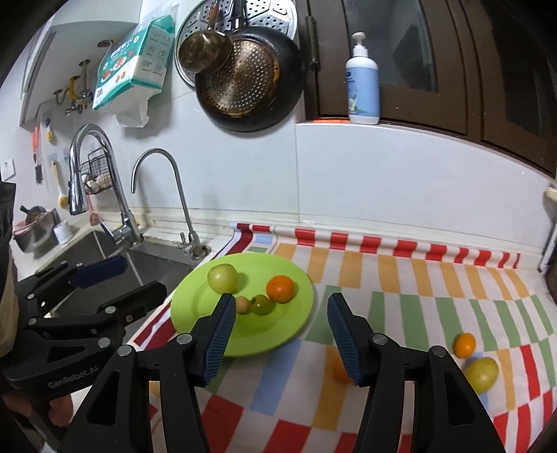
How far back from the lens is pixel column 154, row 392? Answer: about 18.2cm
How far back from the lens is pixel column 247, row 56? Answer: about 26.5cm
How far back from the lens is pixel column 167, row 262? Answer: about 46.7cm
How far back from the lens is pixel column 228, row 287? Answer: about 32.1cm
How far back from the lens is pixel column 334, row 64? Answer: about 32.1cm
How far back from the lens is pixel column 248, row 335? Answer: about 26.0cm
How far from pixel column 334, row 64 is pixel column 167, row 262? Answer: about 58.5cm
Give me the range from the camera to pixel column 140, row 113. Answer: about 36.9cm
